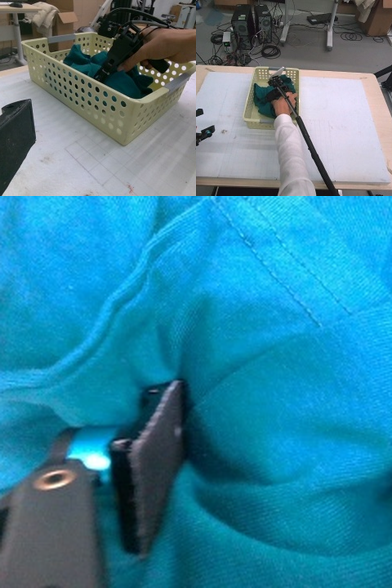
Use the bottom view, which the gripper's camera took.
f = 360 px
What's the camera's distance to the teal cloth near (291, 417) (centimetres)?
approximately 7.9 centimetres
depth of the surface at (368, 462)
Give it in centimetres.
approximately 7.6 centimetres
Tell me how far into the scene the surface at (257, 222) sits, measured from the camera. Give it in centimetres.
approximately 8.3 centimetres
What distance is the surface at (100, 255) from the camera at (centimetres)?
approximately 9.5 centimetres
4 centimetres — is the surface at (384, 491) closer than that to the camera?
no
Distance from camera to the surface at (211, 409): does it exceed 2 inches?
yes
